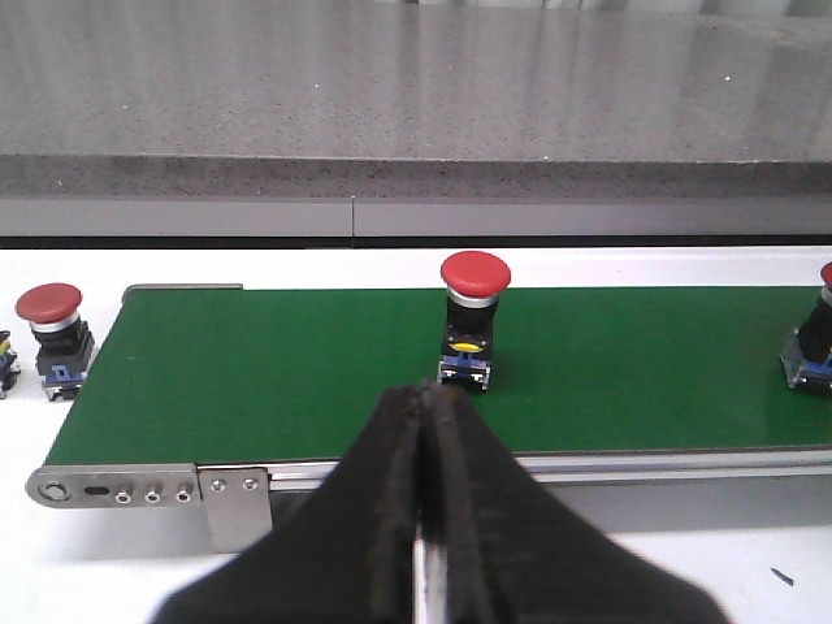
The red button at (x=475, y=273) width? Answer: 3.7 centimetres.
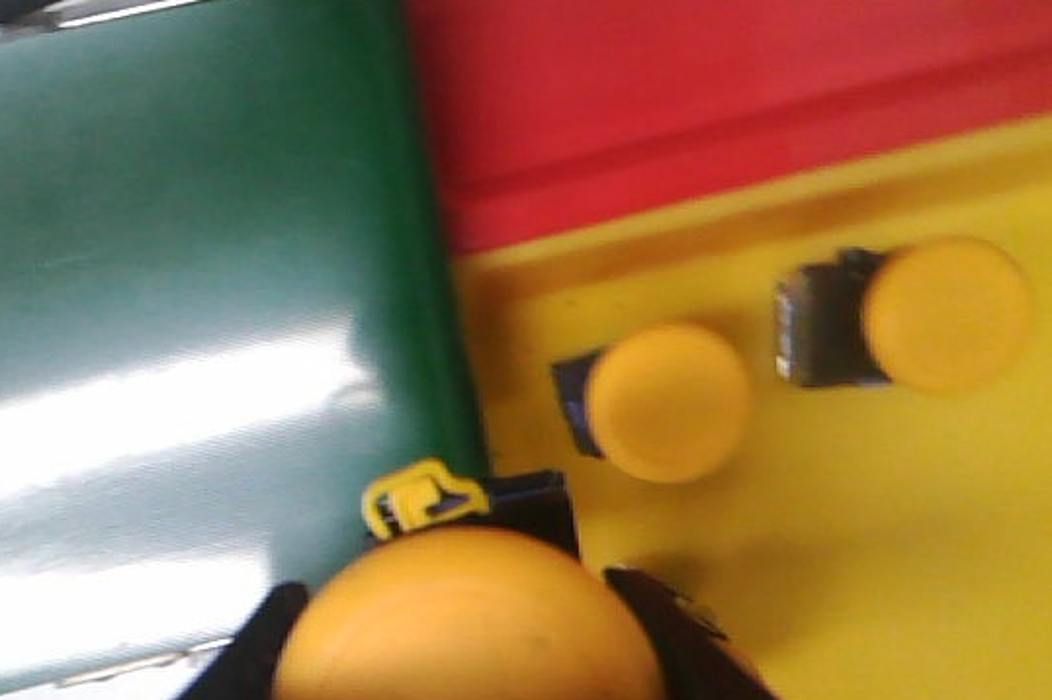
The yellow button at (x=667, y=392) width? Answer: 3.8 centimetres.
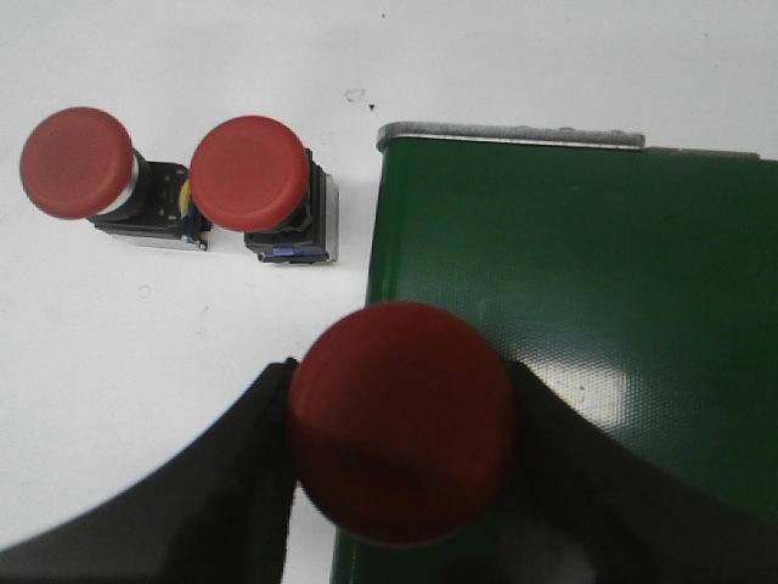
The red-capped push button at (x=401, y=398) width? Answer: 3.9 centimetres.
